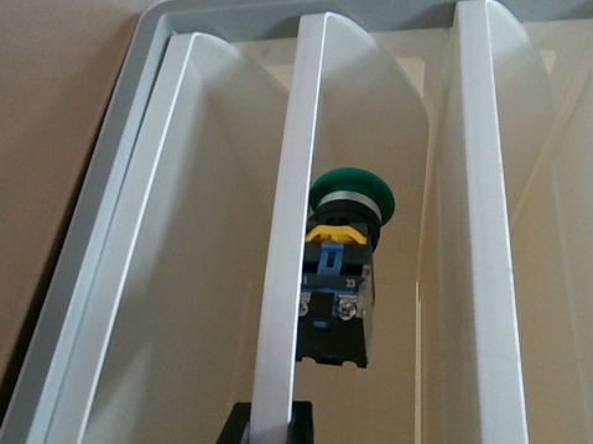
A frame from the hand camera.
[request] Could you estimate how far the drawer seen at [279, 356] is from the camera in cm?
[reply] Somewhere near 14.3 cm.
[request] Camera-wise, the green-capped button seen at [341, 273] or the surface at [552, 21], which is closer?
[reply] The green-capped button seen at [341, 273] is nearer the lens.
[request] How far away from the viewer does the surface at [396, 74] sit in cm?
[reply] Roughly 24.7 cm.
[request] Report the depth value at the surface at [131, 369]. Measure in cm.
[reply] About 19.4 cm.
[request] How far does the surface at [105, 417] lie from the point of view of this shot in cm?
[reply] Approximately 17.7 cm.
